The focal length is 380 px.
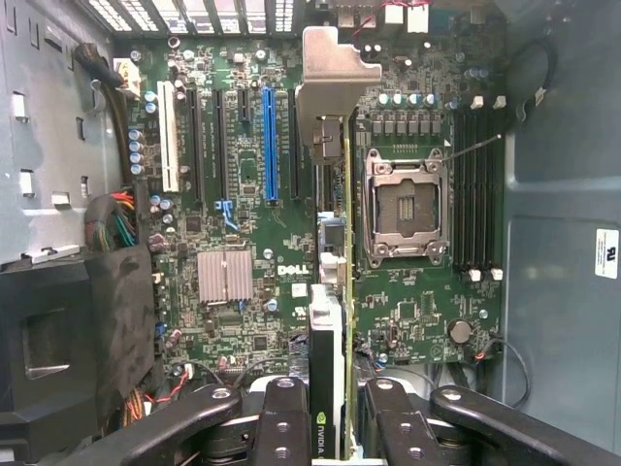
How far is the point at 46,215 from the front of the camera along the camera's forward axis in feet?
0.688

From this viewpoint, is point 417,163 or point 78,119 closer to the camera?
point 78,119

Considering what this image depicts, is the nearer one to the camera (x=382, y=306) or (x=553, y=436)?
(x=553, y=436)

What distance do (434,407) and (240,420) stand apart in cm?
4.9

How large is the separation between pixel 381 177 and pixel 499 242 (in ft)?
0.408

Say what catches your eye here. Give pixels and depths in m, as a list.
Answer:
- gpu (330, 320): 0.126 m
- motherboard (233, 320): 0.331 m
- empty CPU socket (403, 209): 0.333 m

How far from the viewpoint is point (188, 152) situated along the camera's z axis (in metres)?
0.315

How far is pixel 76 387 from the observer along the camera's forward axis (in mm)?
202

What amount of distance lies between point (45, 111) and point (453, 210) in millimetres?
308

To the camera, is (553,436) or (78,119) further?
(78,119)

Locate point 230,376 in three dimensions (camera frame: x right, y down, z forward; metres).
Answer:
(-0.070, 0.122, 0.335)

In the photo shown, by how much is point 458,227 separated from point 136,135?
0.283m

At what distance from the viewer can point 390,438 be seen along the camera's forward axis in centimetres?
7.9

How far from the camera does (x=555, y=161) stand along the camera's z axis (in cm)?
28.3

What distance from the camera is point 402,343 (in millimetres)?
347

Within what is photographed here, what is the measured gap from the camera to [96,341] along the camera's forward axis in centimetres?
21.2

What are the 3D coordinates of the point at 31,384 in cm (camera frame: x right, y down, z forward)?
(-13.6, 7.2, 18.4)

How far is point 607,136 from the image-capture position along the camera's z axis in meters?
0.239
